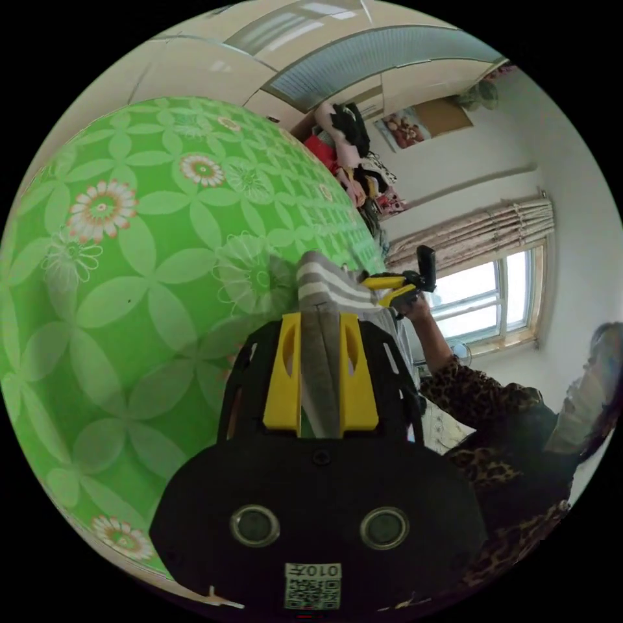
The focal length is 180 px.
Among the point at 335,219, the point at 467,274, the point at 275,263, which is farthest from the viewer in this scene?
the point at 467,274

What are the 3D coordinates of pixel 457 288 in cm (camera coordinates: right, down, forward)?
(227.3, -45.7, 233.8)

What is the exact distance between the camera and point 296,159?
0.417 m

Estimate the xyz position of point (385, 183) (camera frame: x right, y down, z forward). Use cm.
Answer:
(69.4, -126.8, 138.8)

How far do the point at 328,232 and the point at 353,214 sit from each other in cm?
40.1

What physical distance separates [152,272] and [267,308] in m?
0.134

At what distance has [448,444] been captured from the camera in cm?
179.5

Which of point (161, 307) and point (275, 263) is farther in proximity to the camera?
point (275, 263)

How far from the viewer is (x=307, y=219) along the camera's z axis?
1.193 ft

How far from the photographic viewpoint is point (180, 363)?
127 millimetres

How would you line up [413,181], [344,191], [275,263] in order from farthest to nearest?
[413,181], [344,191], [275,263]

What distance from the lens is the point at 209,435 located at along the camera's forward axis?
126 millimetres

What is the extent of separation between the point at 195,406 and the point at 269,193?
1.091 ft

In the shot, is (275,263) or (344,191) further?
(344,191)

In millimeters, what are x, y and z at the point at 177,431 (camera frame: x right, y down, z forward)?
(-109, 91, 107)

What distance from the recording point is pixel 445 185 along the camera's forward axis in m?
1.386

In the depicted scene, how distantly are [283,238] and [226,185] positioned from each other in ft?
0.400

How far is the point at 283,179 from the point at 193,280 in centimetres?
32.0

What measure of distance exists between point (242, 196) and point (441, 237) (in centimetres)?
215.4

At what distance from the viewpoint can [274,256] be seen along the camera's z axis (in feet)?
0.826

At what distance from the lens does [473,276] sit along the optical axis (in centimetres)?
208.6

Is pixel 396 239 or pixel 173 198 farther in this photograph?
pixel 396 239

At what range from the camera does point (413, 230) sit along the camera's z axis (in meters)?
1.803
